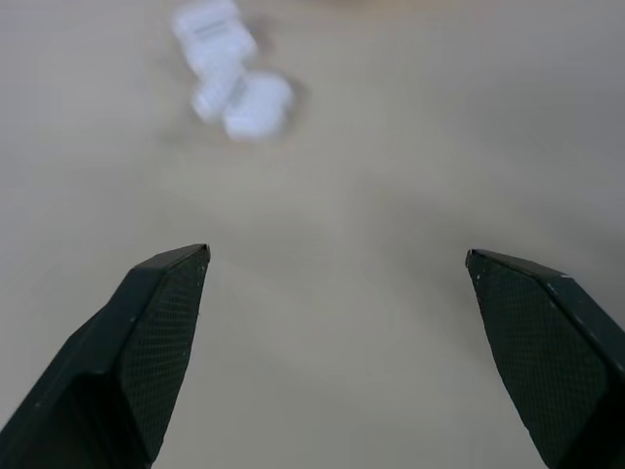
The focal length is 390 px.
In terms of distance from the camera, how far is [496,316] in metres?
0.09

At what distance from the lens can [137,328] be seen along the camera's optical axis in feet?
0.20

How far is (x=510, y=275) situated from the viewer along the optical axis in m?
0.08

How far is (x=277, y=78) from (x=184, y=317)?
0.25m

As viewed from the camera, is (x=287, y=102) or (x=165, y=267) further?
(x=287, y=102)

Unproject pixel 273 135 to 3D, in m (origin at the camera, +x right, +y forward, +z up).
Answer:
(-0.025, 0.258, 0.069)

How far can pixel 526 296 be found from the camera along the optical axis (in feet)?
0.25

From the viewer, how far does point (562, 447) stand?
0.07 meters

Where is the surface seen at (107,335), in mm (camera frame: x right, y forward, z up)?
(-32, 61, -16)

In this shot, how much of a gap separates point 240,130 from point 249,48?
0.235 feet

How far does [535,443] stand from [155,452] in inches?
2.75

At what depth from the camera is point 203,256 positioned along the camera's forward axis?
0.328ft

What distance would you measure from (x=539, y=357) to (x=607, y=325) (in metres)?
0.01

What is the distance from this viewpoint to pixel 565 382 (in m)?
0.06

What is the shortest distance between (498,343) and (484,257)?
21 mm

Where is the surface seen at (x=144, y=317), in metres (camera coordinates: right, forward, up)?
(-0.028, 0.064, -0.013)

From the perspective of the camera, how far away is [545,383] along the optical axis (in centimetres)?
6.9

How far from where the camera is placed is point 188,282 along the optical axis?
0.285 feet

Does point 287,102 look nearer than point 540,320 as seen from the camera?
No

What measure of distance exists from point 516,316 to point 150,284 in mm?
73
